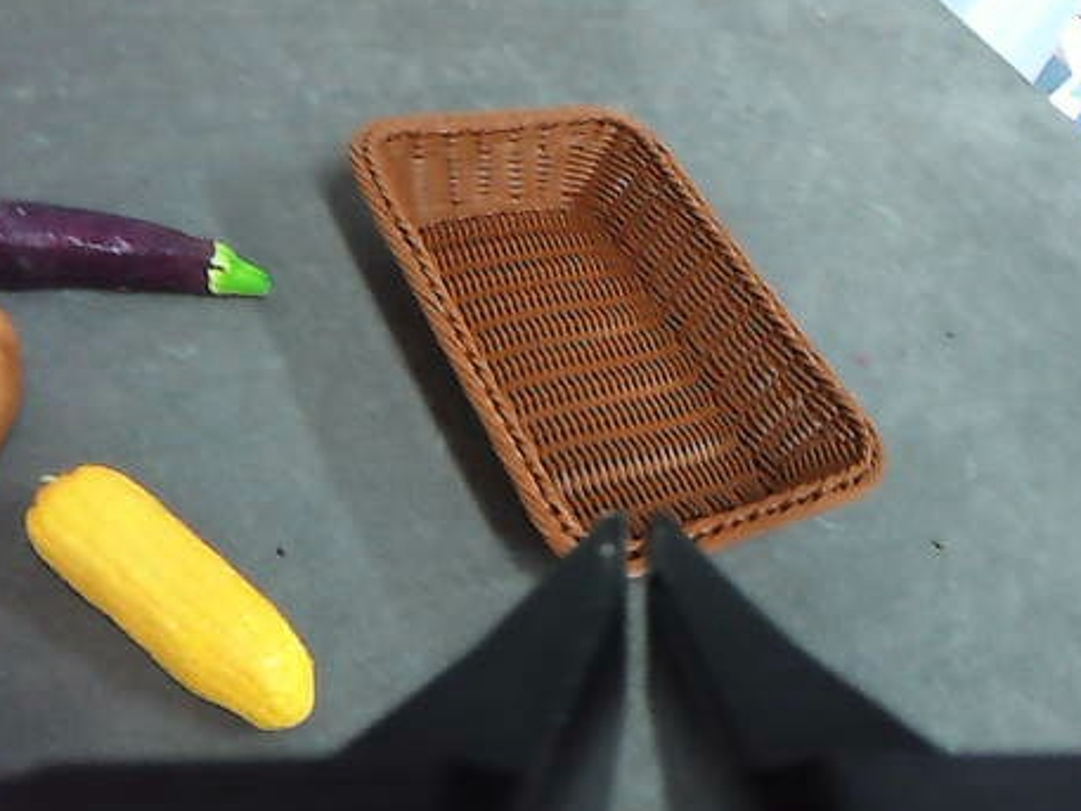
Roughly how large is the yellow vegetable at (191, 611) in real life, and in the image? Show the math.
Real size ~ 13.1 cm
Opposite edges: (48, 483), (307, 715)
Apparent size = sqrt((307 - 48)**2 + (715 - 483)**2) = 348 px
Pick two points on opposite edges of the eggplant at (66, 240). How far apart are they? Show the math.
Real size ~ 3.6 cm
Opposite edges: (65, 287), (67, 209)
Apparent size = sqrt((67 - 65)**2 + (287 - 209)**2) = 78 px
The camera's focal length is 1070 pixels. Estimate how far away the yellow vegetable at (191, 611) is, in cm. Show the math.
Distance = focal length * real size / apparent size = 1070 * 13.1 / 348 = 40.3 cm
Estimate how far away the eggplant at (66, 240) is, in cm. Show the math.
Distance = focal length * real size / apparent size = 1070 * 3.6 / 78 = 49.4 cm
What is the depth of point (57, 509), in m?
0.401
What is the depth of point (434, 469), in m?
0.515
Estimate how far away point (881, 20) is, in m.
1.040
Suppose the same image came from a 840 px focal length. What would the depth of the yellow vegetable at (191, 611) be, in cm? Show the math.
Distance = focal length * real size / apparent size = 840 * 13.1 / 348 = 31.6 cm
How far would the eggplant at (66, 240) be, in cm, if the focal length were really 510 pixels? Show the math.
Distance = focal length * real size / apparent size = 510 * 3.6 / 78 = 23.5 cm
